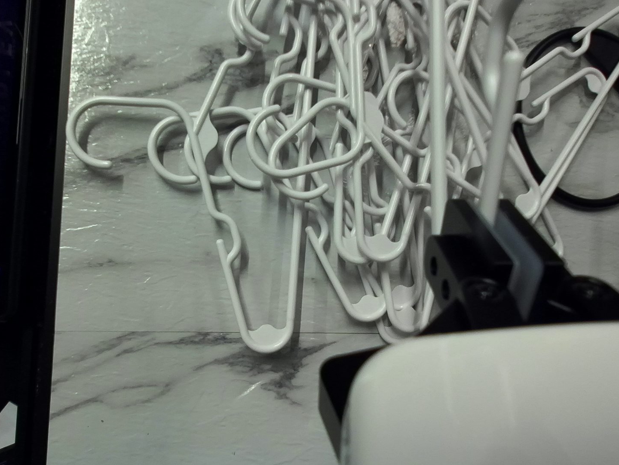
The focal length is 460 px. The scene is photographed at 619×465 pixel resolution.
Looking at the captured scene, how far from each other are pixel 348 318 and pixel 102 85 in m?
0.24

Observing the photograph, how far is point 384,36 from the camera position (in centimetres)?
35.9

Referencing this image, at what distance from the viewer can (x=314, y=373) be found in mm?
338

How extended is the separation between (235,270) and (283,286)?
0.121 feet

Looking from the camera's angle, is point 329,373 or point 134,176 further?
point 134,176

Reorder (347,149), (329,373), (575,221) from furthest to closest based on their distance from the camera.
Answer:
(575,221)
(347,149)
(329,373)

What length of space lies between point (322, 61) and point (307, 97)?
0.03m

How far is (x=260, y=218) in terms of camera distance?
0.33 metres

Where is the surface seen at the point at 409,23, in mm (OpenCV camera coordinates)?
(75, -158, 350)

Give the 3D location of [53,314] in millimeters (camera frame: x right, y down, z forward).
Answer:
(-167, 54, 290)

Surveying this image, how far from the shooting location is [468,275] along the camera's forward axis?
0.12 meters

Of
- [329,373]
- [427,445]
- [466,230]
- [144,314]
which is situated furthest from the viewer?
[144,314]

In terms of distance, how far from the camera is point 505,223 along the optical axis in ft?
0.45

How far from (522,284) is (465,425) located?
67mm

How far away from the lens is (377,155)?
1.132 ft

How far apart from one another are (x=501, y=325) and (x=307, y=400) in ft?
0.86

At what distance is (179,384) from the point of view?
31.1 centimetres

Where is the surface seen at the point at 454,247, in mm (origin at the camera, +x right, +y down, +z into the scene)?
(43, 4, 139)

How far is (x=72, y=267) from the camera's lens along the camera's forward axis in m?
0.29

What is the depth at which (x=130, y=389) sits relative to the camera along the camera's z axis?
0.30 m

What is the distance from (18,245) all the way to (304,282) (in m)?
0.19

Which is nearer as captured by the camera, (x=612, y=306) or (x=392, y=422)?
(x=392, y=422)

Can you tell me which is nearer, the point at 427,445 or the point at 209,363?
the point at 427,445
